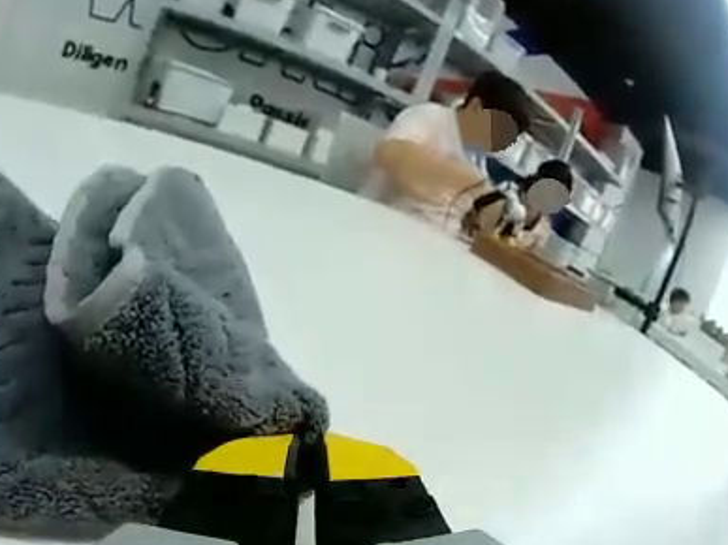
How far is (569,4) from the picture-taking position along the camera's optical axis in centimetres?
240.1

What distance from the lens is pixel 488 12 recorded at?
218.0 cm

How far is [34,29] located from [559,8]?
3.91m

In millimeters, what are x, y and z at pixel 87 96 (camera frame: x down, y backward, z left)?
(-1098, -1851, 1676)

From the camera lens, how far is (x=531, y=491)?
6.87 inches

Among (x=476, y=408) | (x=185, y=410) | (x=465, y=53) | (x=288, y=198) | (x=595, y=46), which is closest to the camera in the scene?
(x=185, y=410)

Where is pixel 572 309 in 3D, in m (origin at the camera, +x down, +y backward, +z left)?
(0.093, -0.879, -0.515)

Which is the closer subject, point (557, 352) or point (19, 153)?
point (19, 153)

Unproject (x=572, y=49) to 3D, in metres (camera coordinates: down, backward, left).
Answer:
(-2.116, -3.107, -2.176)

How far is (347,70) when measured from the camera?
189.0cm

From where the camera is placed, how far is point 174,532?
59mm

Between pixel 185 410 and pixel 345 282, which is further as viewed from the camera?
pixel 345 282

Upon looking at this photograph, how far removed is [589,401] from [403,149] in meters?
0.90

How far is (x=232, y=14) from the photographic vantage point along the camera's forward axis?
5.366 ft

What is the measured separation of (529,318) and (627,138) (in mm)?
4969

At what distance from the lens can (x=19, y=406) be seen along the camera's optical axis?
0.08m

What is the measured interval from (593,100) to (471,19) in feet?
9.14

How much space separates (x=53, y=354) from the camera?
0.305ft

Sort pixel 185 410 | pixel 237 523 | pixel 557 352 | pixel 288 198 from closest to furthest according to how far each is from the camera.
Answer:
1. pixel 237 523
2. pixel 185 410
3. pixel 557 352
4. pixel 288 198

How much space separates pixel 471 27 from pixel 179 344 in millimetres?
2749

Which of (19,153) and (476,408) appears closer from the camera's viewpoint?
(476,408)

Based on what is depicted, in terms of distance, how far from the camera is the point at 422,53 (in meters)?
2.73

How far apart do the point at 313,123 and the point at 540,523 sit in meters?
2.75
